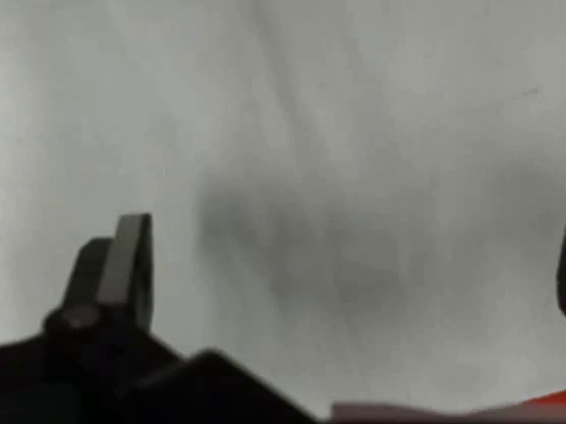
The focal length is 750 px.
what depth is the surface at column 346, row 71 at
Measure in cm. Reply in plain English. From the viewpoint of this photo, the surface at column 346, row 71 is 19.0 centimeters away.
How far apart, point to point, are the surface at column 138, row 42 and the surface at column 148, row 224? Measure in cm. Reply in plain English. The vector from the surface at column 138, row 42 to the surface at column 148, row 224 has a length of 5.6 centimeters.
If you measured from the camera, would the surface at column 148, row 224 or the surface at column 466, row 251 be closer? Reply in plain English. When the surface at column 148, row 224 and the surface at column 466, row 251 are compared by distance to the camera, the closer is the surface at column 148, row 224.
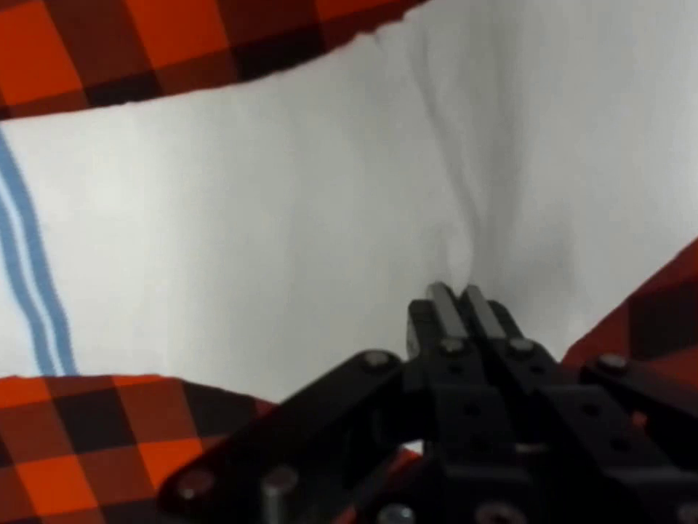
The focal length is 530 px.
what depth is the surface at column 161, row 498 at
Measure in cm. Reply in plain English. From the viewpoint of this photo, the surface at column 161, row 498 is 8.3 centimeters away.
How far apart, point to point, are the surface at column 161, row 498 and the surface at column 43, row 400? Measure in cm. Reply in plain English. The vector from the surface at column 161, row 498 to the surface at column 43, row 400 has a length of 27.7 centimeters.
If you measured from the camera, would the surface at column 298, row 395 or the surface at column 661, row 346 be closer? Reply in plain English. When the surface at column 298, row 395 and the surface at column 661, row 346 are compared by distance to the camera, the closer is the surface at column 298, row 395.
